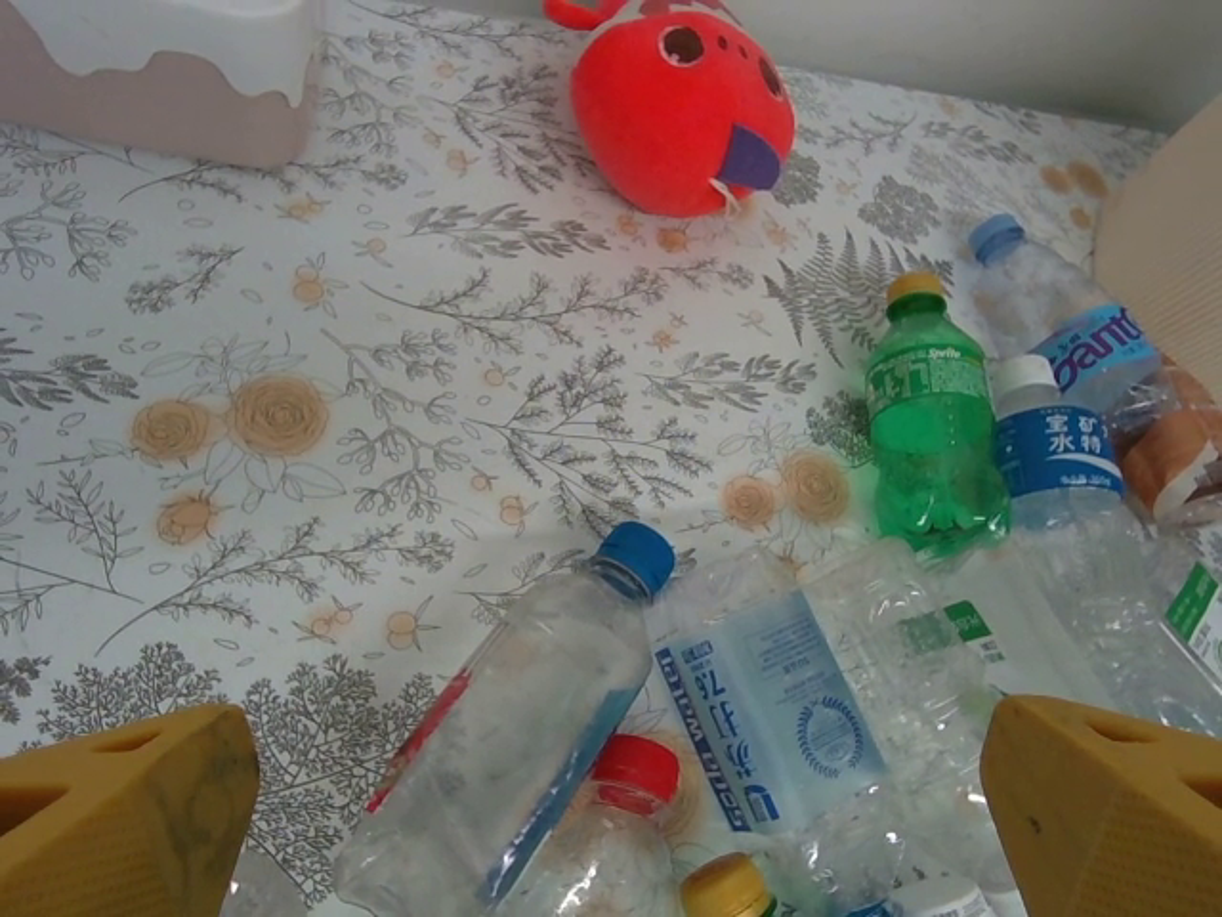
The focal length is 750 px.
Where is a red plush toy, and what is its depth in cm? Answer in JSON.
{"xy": [680, 104], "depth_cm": 35.6}
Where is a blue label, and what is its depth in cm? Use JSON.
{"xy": [1051, 447], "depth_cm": 38.0}
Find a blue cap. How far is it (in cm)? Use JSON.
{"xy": [634, 545], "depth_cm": 30.3}
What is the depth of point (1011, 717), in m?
0.087
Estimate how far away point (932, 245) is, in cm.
50.8
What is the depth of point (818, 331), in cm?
44.0
